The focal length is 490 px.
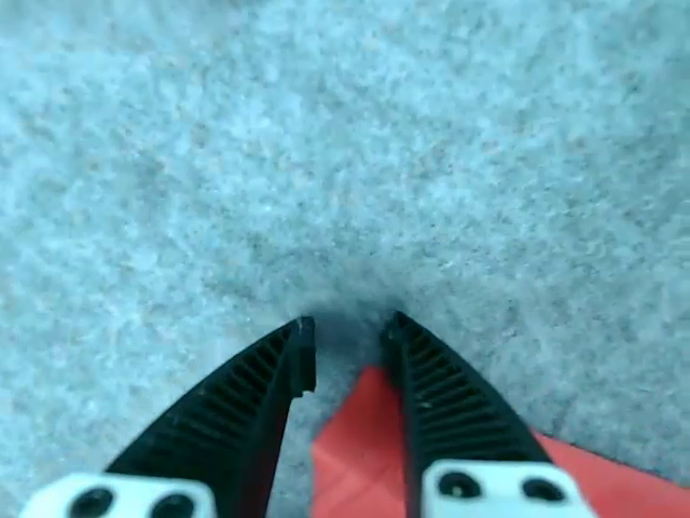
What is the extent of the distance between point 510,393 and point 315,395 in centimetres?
5.1

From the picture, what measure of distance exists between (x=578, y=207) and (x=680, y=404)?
0.068 m

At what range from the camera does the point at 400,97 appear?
0.096m

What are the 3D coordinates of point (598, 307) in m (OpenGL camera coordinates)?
(0.063, -0.013, -0.117)

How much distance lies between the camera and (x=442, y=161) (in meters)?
0.102

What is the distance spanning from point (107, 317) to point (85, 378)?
20 mm

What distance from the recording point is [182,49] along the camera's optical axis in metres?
0.092

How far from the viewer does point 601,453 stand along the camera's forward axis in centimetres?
13.7

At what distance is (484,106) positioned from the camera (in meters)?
0.097

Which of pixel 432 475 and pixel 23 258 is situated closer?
pixel 432 475

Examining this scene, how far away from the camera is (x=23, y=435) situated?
0.436 ft

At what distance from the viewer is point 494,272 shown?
0.372 ft

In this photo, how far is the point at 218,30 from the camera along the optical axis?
0.091 metres

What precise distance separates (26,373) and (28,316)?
18 millimetres

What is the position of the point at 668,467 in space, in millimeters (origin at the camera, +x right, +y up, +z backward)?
(97, -62, -140)

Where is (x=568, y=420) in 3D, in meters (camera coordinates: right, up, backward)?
(0.064, -0.045, -0.133)

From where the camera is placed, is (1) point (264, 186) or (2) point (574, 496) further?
(1) point (264, 186)

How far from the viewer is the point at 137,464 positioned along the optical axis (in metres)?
0.082

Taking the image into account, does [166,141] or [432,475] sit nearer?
[432,475]

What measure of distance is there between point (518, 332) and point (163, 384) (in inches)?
3.54

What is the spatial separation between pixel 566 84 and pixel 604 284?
0.048 meters
